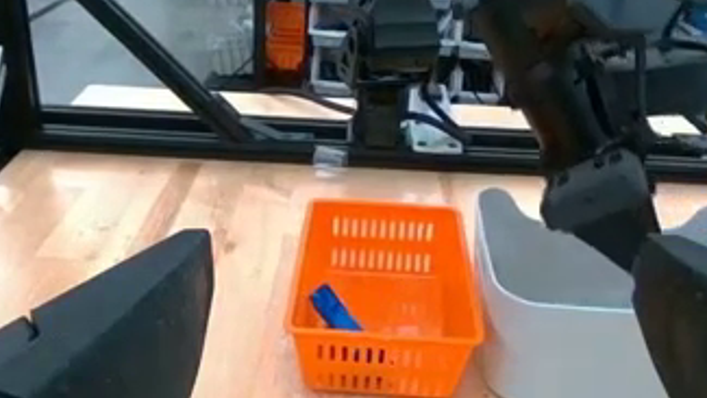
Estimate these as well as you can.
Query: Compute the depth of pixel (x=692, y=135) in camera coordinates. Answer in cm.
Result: The depth is 75.8 cm.
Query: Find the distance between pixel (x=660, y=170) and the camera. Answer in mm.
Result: Close to 695 mm.
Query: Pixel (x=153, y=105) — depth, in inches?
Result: Roughly 30.3 in.
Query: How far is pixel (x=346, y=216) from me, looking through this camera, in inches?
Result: That's 21.0 in.
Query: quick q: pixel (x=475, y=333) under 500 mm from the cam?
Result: yep
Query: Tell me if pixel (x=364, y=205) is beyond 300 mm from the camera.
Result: yep
